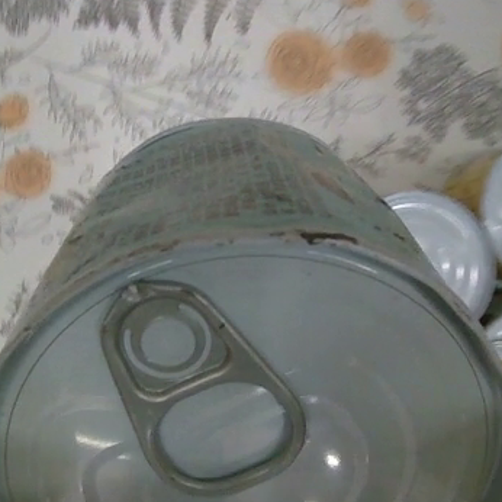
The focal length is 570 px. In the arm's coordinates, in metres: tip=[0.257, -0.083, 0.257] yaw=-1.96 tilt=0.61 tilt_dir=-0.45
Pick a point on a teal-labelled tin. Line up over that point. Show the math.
Teal-labelled tin: at (241, 354)
Spot straight below the gripper: (252, 394)
Gap right in the picture ≈ -0.002 m
Gap up in the picture ≈ 0.010 m
Picture right, in the arm's axes = (cos(yaw), sin(yaw)) = (cos(-1.96), sin(-1.96)) = (-0.379, -0.925)
Picture up, in the arm's axes = (-sin(yaw), cos(yaw)) = (0.925, -0.379)
Move = gap right * picture right + gap up * picture up = -0.002 * (-0.379, -0.925) + 0.010 * (0.925, -0.379) = (0.010, -0.002) m
New position = tip + move = (0.257, -0.083) + (0.010, -0.002) = (0.267, -0.085) m
Length of the move = sqrt(0.010^2 + (-0.002)^2) = 0.010 m
Already lined up (within 0.02 m)? 0.010 < 0.02, so yes
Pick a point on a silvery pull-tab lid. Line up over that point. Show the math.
Silvery pull-tab lid: at (180, 361)
Spot straight below the gripper: (252, 394)
Gap right in the picture ≈ -0.009 m
Gap up in the picture ≈ 0.009 m
Picture right, in the arm's axes = (cos(yaw), sin(yaw)) = (cos(-1.96), sin(-1.96)) = (-0.379, -0.925)
Picture up, in the arm's axes = (-sin(yaw), cos(yaw)) = (0.925, -0.379)
Move = gap right * picture right + gap up * picture up = -0.009 * (-0.379, -0.925) + 0.009 * (0.925, -0.379) = (0.012, 0.005) m
New position = tip + move = (0.257, -0.083) + (0.012, 0.005) = (0.269, -0.078) m
Length of the move = sqrt(0.012^2 + 0.005^2) = 0.013 m
Already lined up (within 0.02 m)? 0.013 < 0.02, so yes
